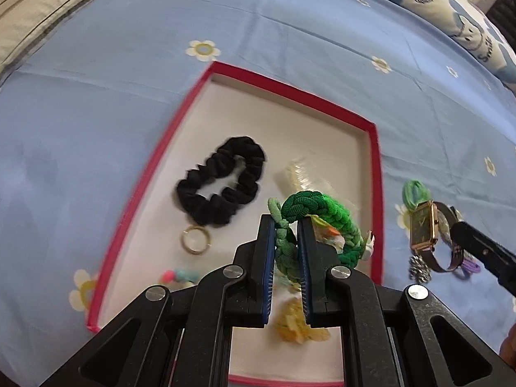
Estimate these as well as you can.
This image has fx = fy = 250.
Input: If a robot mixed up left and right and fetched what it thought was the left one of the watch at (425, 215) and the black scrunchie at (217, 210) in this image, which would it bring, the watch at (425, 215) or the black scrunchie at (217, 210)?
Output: the watch
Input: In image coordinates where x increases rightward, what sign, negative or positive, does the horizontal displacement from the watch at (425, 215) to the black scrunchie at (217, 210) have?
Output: negative
